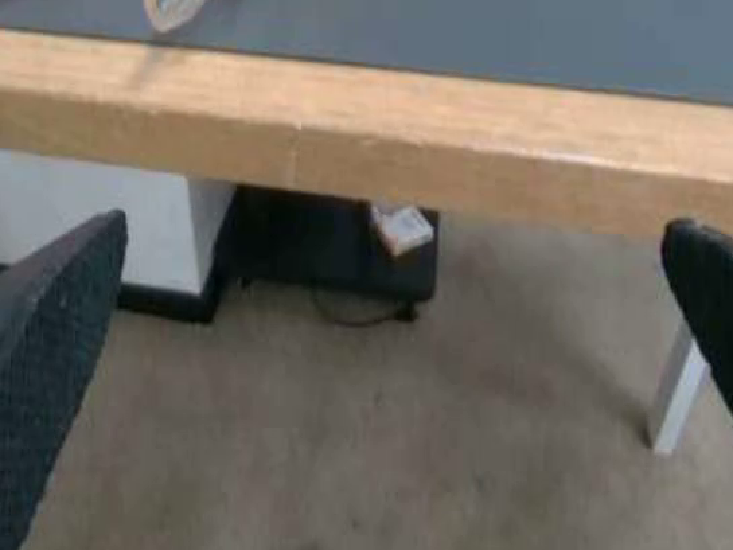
measured depth of the surface at (x=550, y=284): 129 centimetres
the surface at (x=539, y=45) z distance from camera: 24 centimetres
the surface at (x=385, y=180) z-depth: 21 centimetres
the surface at (x=127, y=433) depth: 102 centimetres
estimated depth of the surface at (x=358, y=275): 118 centimetres
which farther the surface at (x=229, y=133) or the surface at (x=613, y=367): the surface at (x=613, y=367)
